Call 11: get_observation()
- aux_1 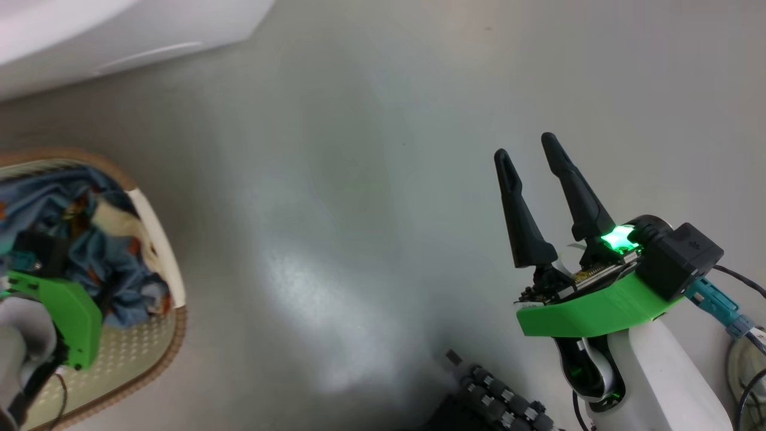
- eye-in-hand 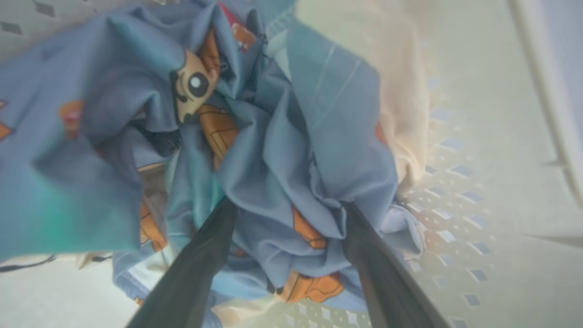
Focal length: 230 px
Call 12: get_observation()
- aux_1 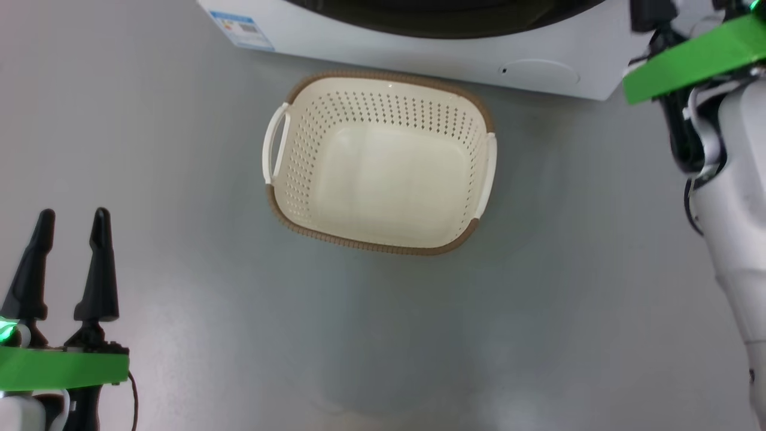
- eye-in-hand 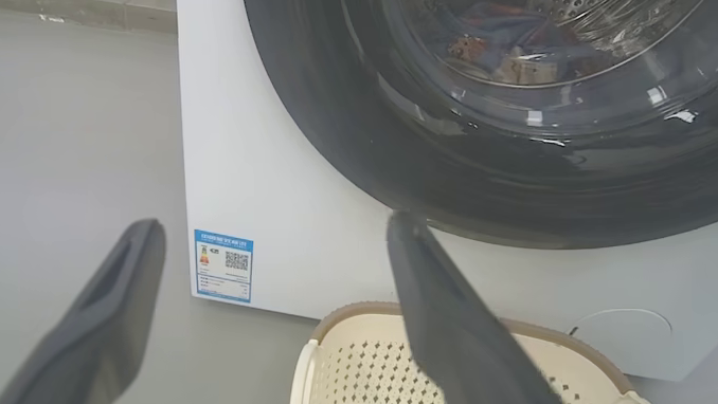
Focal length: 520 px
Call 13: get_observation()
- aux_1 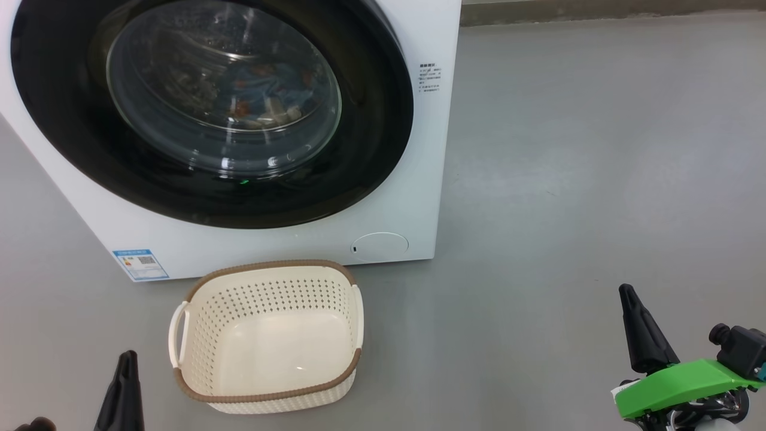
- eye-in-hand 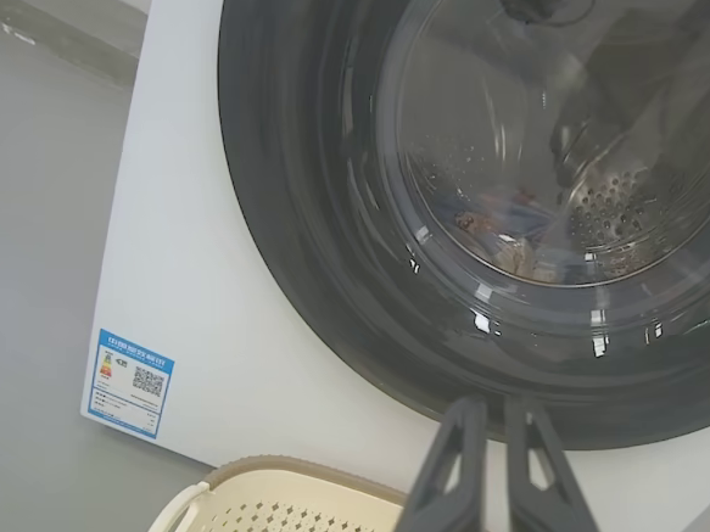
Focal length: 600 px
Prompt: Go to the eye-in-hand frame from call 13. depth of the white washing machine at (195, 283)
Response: It's about 52.4 centimeters away.

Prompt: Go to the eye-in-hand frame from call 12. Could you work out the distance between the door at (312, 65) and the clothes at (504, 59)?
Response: Best guess: 14.9 centimeters.

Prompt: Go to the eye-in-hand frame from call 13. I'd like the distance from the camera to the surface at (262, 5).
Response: Its depth is about 38.5 centimeters.

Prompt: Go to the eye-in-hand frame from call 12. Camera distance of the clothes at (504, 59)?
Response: Depth: 40.4 centimeters.

